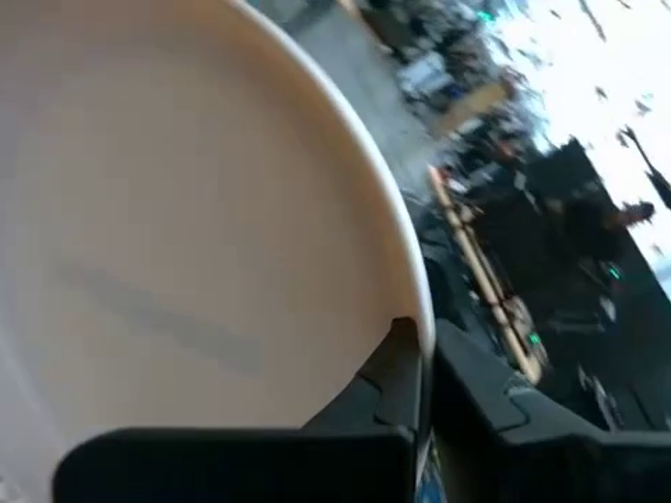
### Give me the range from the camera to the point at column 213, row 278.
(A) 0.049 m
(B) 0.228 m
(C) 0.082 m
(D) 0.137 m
D

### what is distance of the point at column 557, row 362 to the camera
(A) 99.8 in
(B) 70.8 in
A

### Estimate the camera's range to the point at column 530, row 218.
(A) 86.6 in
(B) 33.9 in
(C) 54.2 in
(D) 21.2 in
A

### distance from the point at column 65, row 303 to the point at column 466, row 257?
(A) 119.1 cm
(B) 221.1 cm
B

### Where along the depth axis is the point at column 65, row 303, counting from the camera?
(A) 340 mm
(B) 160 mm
B

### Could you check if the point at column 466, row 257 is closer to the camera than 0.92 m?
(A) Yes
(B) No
B

